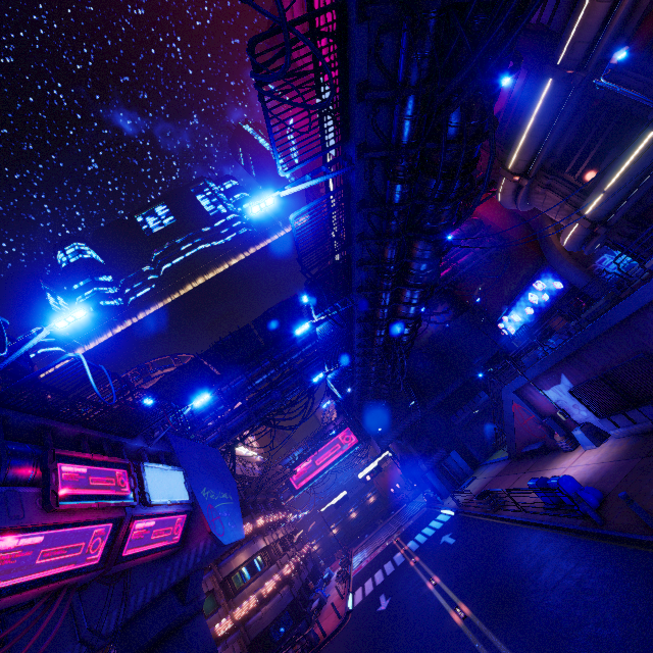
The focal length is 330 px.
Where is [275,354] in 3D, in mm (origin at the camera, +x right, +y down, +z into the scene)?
(-4351, 2417, 28125)

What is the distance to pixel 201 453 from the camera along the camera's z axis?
777 inches

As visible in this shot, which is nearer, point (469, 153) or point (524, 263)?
point (469, 153)

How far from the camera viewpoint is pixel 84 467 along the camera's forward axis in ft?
31.5

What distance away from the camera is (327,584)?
126 feet

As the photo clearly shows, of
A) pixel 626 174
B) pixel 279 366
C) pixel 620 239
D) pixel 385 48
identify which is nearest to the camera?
pixel 385 48

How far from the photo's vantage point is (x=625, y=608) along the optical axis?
25.4ft

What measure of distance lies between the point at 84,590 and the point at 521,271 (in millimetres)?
38921

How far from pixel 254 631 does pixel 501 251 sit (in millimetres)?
39481

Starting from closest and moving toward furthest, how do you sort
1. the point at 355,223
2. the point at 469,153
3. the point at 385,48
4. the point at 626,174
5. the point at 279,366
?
the point at 385,48, the point at 469,153, the point at 355,223, the point at 626,174, the point at 279,366

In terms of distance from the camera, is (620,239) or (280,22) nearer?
(280,22)

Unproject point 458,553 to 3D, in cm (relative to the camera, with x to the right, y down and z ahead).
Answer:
(737, 1266, 1820)

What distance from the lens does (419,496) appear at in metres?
47.8

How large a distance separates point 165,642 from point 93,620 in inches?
124

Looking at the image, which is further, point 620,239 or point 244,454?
point 244,454

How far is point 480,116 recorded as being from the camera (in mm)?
8406

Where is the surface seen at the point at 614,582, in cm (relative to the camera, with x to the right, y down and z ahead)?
(765, 678, 866)

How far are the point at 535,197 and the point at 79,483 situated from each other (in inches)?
986

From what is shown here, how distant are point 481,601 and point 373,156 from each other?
53.3 ft

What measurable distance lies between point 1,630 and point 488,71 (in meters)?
30.4

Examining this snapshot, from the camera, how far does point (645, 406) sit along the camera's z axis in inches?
530

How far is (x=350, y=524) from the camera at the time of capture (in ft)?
227

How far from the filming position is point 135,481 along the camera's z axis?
11469 mm
